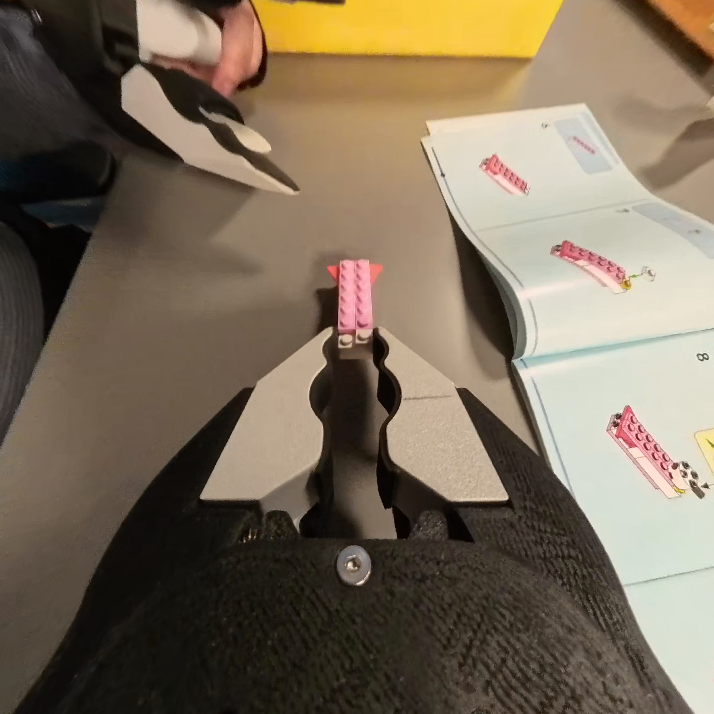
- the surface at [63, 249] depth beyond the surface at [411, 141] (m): 0.064
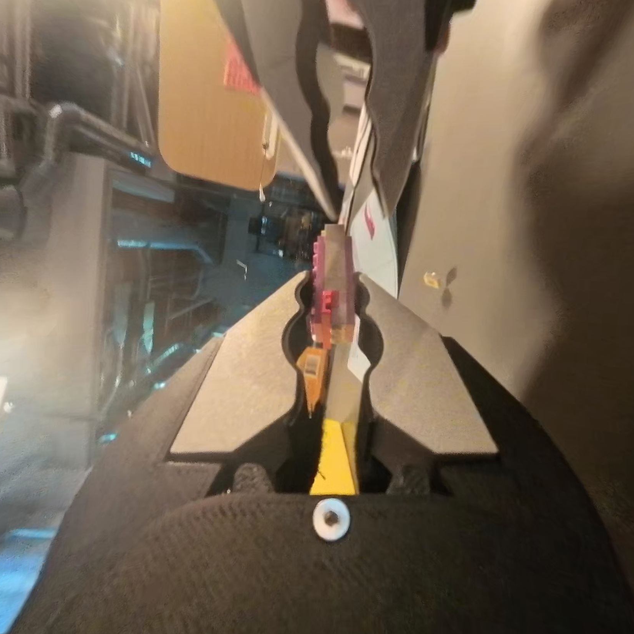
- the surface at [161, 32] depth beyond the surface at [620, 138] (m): 0.442
